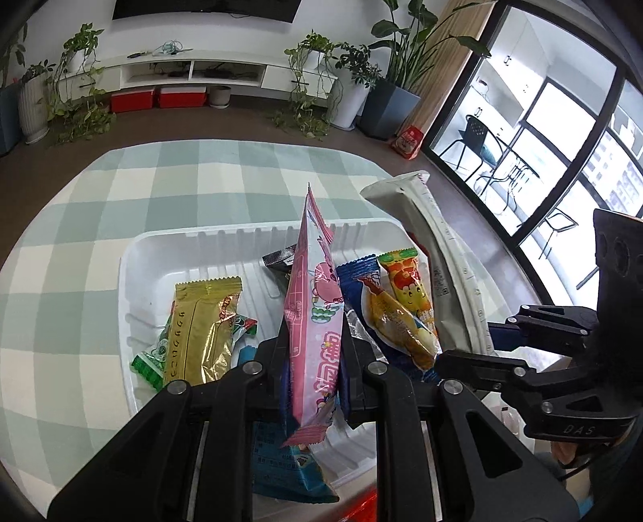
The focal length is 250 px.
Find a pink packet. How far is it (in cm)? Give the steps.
Pixel: (313, 307)
Endpoints: (284, 315), (342, 315)
Apparent span = 342 − 284 = 58 px
Real span ≈ 2.4 cm
Distance = focal length × real span / apparent span = 250 × 2.4 / 58 = 10.3 cm
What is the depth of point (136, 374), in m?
0.101
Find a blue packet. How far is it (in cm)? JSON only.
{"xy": [367, 267], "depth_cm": 21.5}
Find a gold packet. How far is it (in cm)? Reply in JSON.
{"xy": [199, 347], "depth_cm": 11.5}
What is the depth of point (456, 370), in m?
0.109
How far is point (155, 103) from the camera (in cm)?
123.8
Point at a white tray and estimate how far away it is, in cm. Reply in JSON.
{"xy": [159, 259], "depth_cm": 15.9}
